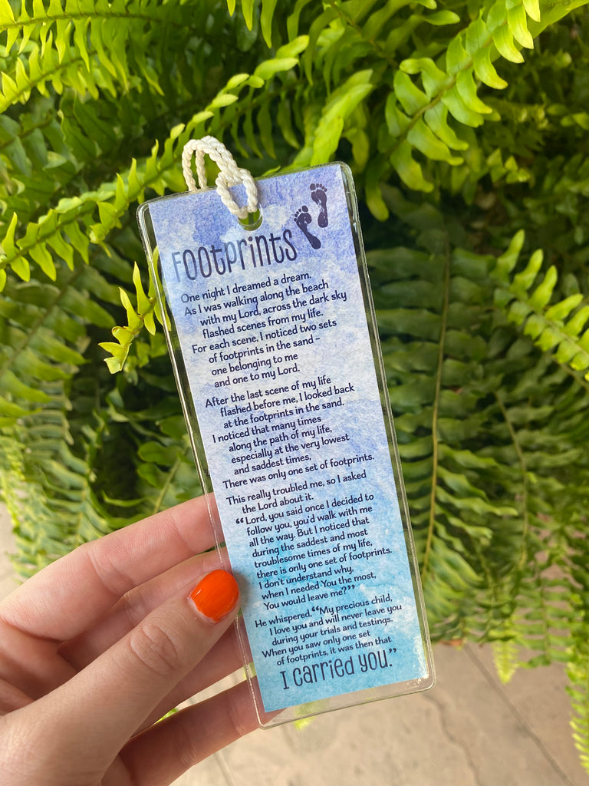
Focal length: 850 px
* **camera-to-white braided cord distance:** 9.6 in.
